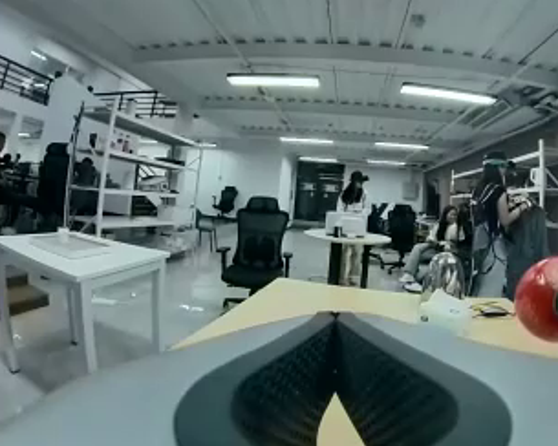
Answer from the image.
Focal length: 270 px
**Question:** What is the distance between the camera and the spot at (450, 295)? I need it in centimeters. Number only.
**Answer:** 76.6

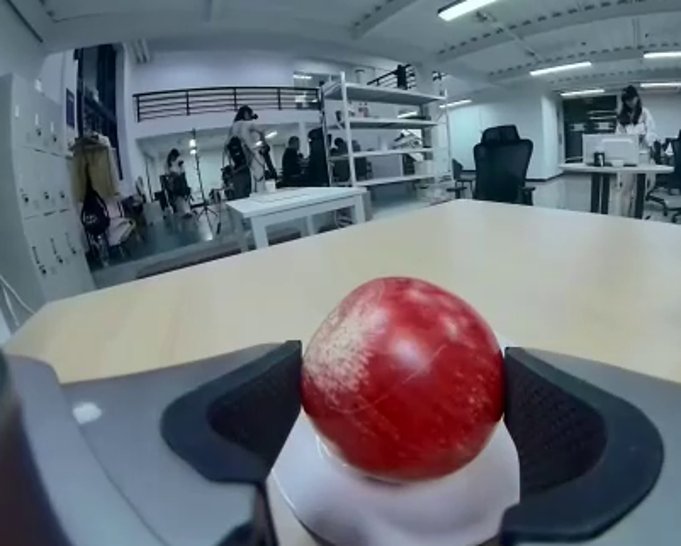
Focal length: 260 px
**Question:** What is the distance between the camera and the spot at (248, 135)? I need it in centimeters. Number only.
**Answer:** 275.8

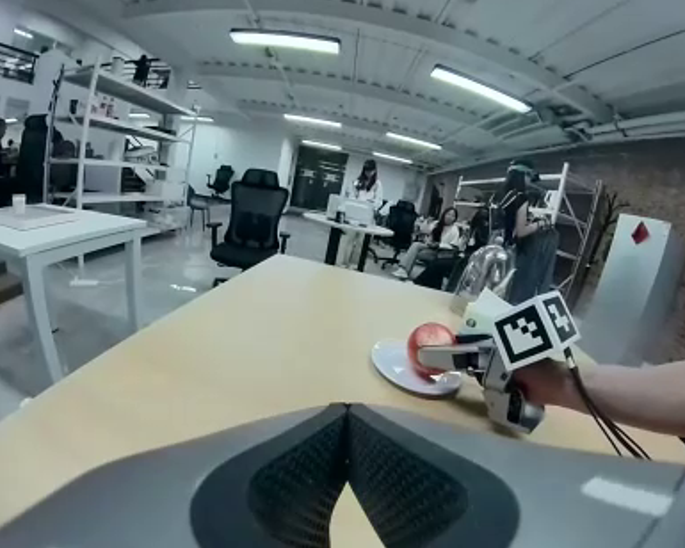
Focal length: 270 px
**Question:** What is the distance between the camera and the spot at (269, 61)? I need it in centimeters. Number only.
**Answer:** 336.7

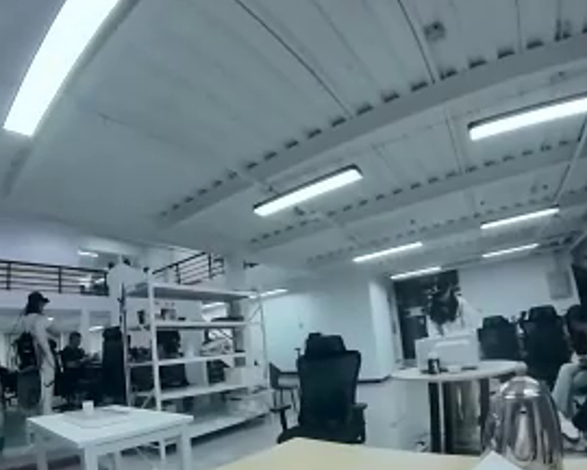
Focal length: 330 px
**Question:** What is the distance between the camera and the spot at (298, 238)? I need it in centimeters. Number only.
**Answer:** 509.7

